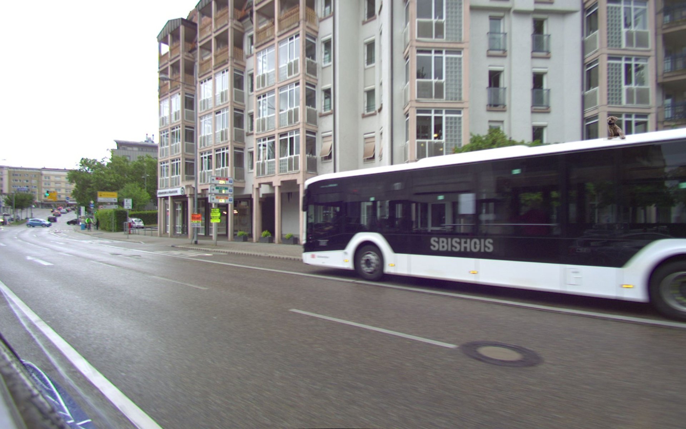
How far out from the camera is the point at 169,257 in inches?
681

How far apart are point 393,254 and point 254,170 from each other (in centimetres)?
1868

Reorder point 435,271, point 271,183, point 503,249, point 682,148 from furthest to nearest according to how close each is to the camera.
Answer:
point 271,183
point 435,271
point 503,249
point 682,148

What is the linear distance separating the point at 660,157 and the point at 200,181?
27473 millimetres

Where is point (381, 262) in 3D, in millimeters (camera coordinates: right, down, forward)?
(1114, 1219, 9030)

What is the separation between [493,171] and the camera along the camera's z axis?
7.21m

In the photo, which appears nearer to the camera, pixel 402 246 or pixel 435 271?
pixel 435 271

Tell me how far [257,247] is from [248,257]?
13.5ft

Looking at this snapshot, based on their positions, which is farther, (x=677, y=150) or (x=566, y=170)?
(x=566, y=170)

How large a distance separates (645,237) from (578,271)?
106 centimetres

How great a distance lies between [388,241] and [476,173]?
2.57 m

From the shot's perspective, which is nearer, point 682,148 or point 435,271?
point 682,148

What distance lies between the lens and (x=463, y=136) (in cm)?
1680

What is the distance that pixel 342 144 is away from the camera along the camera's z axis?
20.5 meters

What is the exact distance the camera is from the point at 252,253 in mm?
18497

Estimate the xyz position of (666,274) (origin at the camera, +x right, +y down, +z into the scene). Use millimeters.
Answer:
(5022, 904, 5437)

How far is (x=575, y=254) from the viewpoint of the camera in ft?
20.3

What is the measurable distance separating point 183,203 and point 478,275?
114 feet

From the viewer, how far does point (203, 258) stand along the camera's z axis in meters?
16.4

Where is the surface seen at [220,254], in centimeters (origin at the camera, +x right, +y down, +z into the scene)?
(-635, 215, 1935)

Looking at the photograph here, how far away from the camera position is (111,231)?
44716 millimetres

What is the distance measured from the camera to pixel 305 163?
2052 cm

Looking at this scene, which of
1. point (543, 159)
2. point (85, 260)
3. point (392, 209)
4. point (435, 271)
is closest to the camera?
point (543, 159)
